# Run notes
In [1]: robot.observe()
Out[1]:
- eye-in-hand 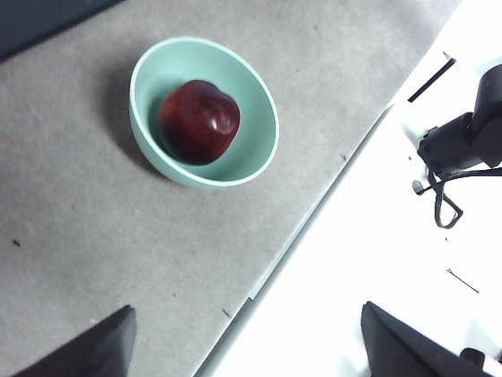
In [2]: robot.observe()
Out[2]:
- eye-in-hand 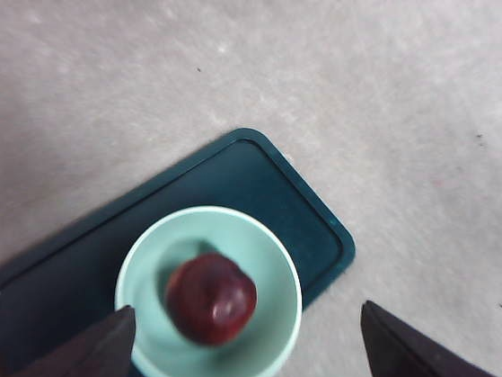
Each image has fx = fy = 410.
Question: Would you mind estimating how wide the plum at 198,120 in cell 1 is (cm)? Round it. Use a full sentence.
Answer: For the plum at 198,120 in cell 1, the width is 6 cm.

